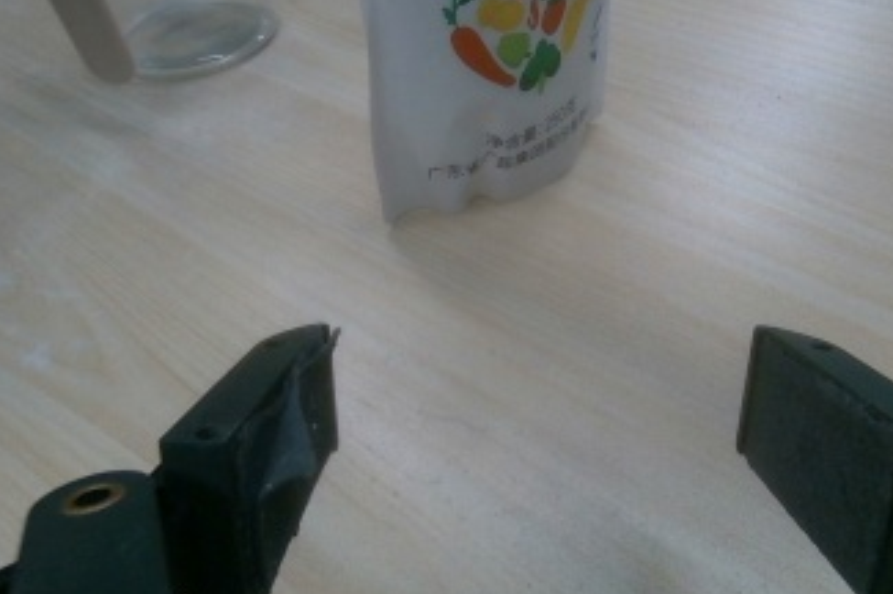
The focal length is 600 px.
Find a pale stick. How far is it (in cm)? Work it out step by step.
Location: (94, 31)
Edge pixels: (73, 42), (114, 21)
Span in pixels = √((114 - 73)² + (42 - 21)²) = 46 px
Real span ≈ 1.8 cm
Depth = focal length × real span / span in pixels = 600 × 1.8 / 46 = 23.5 cm
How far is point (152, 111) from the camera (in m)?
0.245
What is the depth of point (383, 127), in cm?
16.5
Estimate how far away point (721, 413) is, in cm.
14.7
